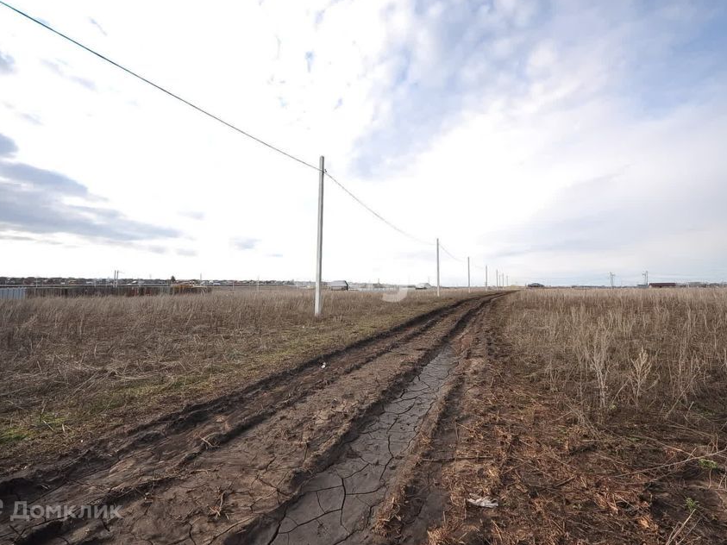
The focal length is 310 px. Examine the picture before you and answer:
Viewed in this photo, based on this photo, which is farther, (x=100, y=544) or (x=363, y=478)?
(x=363, y=478)

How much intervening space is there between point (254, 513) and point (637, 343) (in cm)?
839

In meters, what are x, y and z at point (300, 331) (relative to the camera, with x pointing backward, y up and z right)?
(-9.34, -1.81, -1.91)

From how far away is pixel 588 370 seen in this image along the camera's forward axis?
17.4 ft

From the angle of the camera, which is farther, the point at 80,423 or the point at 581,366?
the point at 581,366

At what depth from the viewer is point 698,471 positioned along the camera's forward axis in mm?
2543

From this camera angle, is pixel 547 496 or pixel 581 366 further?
pixel 581 366

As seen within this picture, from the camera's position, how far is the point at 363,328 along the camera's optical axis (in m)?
9.89

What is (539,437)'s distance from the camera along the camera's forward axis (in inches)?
123

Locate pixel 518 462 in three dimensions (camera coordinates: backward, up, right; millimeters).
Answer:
(-2674, -1626, 1312)

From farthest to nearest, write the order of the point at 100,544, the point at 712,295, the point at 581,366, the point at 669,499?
the point at 712,295 → the point at 581,366 → the point at 669,499 → the point at 100,544

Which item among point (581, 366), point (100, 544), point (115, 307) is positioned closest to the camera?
point (100, 544)

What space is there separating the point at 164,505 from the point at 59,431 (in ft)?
6.46

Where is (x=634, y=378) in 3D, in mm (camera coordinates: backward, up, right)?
(-4678, -1578, 3985)

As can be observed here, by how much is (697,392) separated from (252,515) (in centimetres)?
561

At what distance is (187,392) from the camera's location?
4.28 m

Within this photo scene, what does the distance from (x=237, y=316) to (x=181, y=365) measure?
5.90 meters

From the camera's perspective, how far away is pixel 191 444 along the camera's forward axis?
9.74 ft

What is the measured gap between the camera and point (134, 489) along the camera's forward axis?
2290 mm

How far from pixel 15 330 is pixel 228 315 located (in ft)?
17.6

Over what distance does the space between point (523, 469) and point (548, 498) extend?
1.20ft

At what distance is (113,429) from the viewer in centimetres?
318

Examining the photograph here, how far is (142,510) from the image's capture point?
2.10 m
